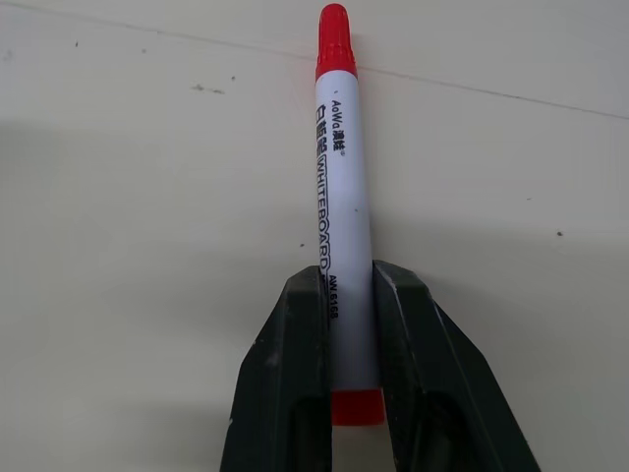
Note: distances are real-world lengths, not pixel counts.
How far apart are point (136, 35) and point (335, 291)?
0.402 ft

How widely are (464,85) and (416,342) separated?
10.9 centimetres

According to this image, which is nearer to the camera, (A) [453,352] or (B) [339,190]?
(A) [453,352]

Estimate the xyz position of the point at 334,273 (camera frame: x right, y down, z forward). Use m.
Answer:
(0.006, 0.009, 0.093)

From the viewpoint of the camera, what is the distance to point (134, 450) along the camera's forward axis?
0.304ft

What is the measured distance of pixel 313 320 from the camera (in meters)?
0.070

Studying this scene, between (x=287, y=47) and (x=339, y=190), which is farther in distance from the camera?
(x=287, y=47)

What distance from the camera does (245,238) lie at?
0.372 feet

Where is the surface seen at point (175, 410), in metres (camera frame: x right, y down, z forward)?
(-0.033, 0.043, 0.096)

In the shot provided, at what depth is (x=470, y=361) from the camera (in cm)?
6.5

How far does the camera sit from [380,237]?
0.379ft

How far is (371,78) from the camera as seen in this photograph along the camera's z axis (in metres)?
0.136

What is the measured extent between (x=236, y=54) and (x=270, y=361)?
115 mm

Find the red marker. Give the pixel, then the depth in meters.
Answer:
[339, 226], 0.098 meters

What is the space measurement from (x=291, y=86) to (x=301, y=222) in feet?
0.167

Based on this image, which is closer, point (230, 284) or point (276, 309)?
point (276, 309)

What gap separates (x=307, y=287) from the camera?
0.258ft

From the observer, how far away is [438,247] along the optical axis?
0.114 metres
